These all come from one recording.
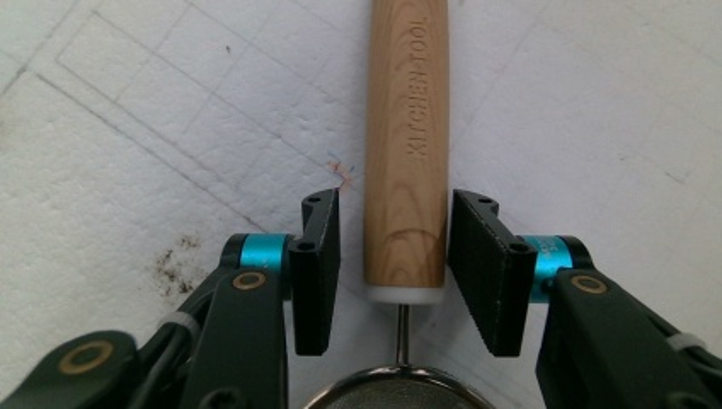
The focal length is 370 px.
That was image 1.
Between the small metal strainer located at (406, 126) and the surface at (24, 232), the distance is 116 mm.
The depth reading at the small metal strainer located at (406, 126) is 89 mm.
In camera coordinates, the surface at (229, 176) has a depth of 112 mm.
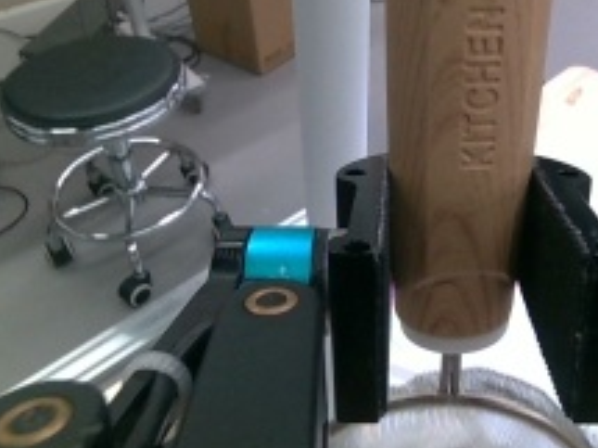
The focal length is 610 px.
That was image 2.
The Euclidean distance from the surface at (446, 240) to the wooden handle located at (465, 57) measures 30 mm.
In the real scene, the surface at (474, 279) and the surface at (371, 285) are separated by 28 mm, point to point.
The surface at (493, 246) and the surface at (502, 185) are 11 mm apart.
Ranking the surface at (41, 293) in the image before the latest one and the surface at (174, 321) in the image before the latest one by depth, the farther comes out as the surface at (41, 293) in the image before the latest one.
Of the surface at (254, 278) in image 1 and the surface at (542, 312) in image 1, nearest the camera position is the surface at (254, 278) in image 1.
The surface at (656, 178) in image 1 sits 114 mm from the camera.
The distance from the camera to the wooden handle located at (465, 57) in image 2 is 83 mm.
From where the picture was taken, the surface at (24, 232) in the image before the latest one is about 109 mm away.
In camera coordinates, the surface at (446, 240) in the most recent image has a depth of 96 mm.
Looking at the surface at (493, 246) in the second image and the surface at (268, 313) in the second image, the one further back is the surface at (493, 246) in the second image.
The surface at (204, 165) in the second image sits 1523 mm from the camera.
